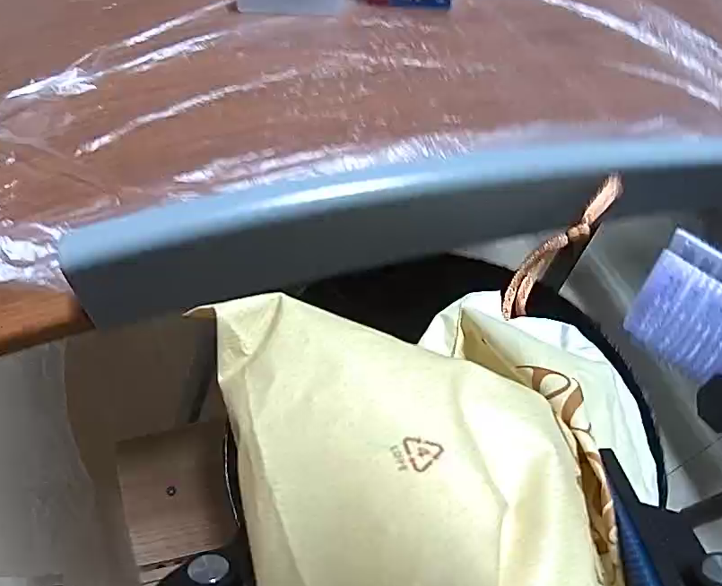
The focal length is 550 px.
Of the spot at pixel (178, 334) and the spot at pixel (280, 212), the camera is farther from the spot at pixel (178, 334).
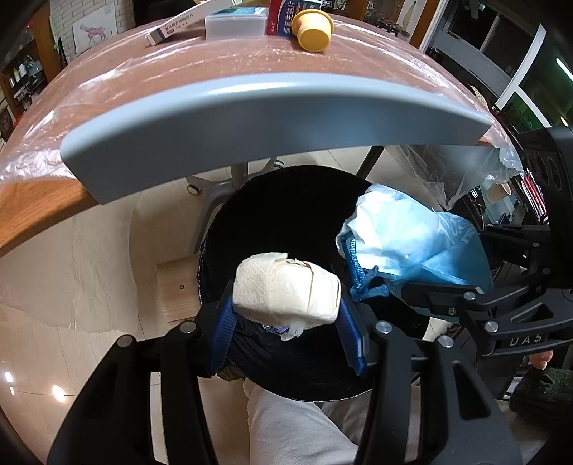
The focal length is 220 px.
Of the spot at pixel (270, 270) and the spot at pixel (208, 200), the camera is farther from the spot at pixel (208, 200).
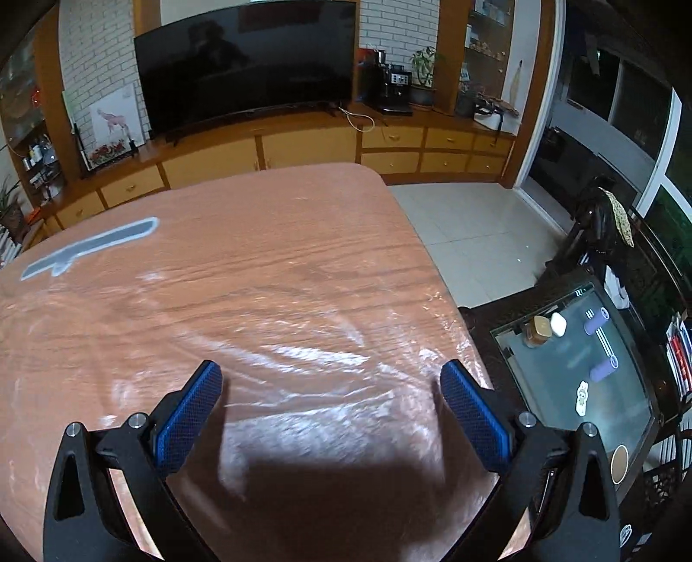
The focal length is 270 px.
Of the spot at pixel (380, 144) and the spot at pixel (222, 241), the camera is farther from the spot at pixel (380, 144).
